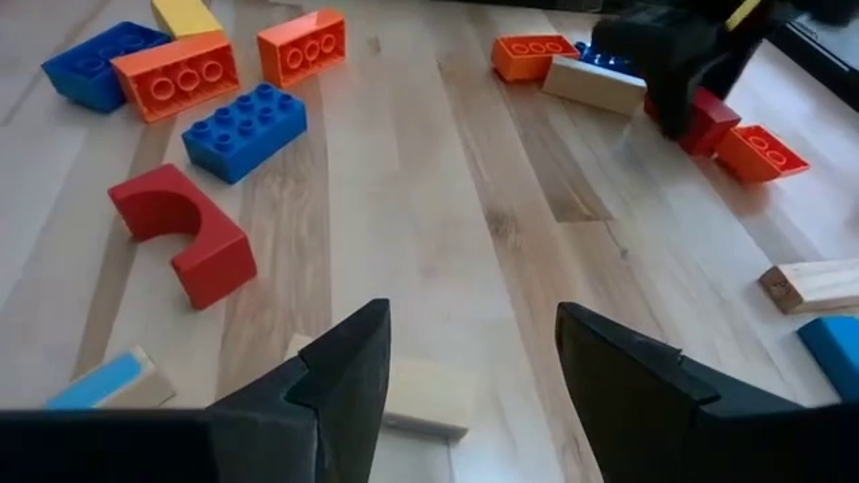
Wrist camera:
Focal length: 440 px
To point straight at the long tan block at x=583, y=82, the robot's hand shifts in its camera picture up.
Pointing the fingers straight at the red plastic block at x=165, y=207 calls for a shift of 13.5 centimeters to the left and 0.1 centimeters up.
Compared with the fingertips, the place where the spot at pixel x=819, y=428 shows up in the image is lower.
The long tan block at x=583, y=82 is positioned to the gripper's right.
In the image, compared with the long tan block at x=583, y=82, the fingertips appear lower.
